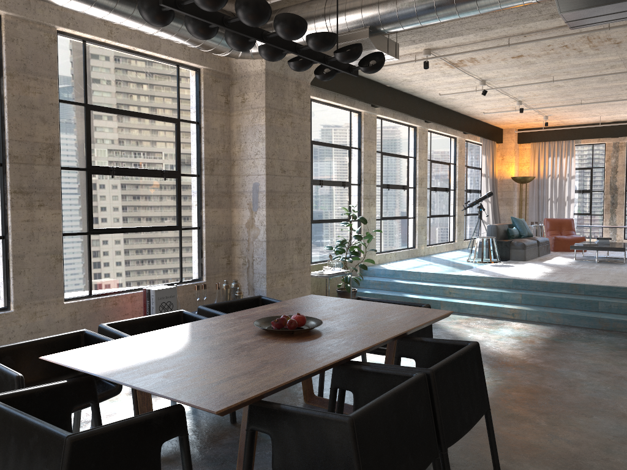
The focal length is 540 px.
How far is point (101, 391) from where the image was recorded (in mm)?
3239

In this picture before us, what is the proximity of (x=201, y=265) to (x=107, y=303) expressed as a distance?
134cm

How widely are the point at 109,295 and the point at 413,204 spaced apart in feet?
23.7

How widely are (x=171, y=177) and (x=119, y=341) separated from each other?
3319 millimetres

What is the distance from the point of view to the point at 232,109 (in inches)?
267

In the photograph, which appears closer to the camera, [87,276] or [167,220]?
[87,276]

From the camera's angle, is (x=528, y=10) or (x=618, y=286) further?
(x=618, y=286)

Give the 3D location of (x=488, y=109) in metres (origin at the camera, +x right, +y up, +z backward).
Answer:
(3.90, 2.80, -12.08)

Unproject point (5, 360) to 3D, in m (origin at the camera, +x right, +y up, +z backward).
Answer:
(-1.76, -0.72, -3.10)

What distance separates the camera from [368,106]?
9.42m

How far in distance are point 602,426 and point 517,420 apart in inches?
22.1

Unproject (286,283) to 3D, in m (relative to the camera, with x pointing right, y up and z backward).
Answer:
(-0.34, -0.61, -6.89)

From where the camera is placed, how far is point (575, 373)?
4.95 m

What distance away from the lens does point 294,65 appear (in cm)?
375

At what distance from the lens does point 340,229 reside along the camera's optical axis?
907 cm

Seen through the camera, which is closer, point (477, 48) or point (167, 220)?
point (167, 220)

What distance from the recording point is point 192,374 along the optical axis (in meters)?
2.51

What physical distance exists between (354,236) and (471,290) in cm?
189

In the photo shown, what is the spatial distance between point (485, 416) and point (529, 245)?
26.6 ft

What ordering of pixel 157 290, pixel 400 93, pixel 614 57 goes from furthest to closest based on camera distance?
1. pixel 400 93
2. pixel 614 57
3. pixel 157 290

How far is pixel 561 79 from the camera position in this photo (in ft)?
29.2

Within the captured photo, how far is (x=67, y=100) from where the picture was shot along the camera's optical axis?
511 cm

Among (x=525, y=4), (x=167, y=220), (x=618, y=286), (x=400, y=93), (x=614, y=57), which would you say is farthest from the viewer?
(x=400, y=93)
